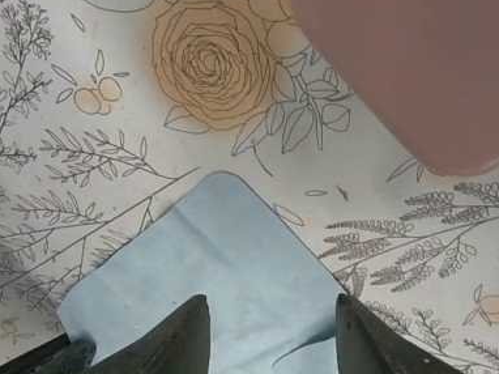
the pink oblong case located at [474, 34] forward separation from fingertips along the tool axis: 2.3 cm
the pink oblong case sideways correction: 4.5 cm right
the light blue cloth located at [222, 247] lateral side relative to the gripper: left
forward distance from the jaw tips along the tool axis to the light blue cloth: 4.4 cm
